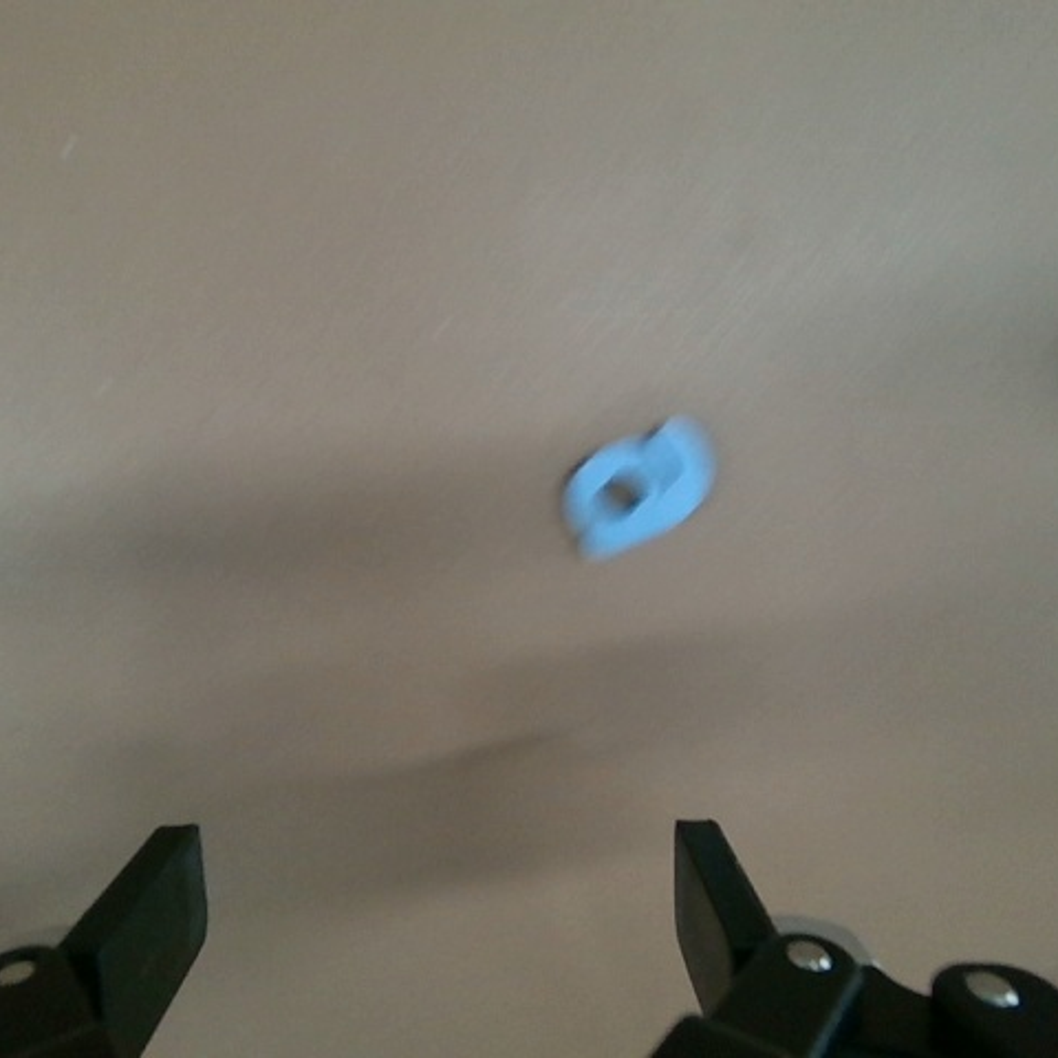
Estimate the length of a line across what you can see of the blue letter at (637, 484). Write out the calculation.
True size ≈ 2.5 cm
Endpoints: (619, 442), (660, 535)
Size in pixels = √((660 − 619)² + (535 − 442)²) = 102 px
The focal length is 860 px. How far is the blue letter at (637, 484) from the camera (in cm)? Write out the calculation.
Depth = focal length × true size ÷ size in pixels = 860 × 2.5 ÷ 102 = 21.1 cm
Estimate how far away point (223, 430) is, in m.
0.212
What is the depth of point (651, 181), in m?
0.203
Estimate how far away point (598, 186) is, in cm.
20.4
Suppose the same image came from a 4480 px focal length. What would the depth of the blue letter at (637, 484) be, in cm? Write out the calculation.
Depth = focal length × true size ÷ size in pixels = 4480 × 2.5 ÷ 102 = 109.8 cm
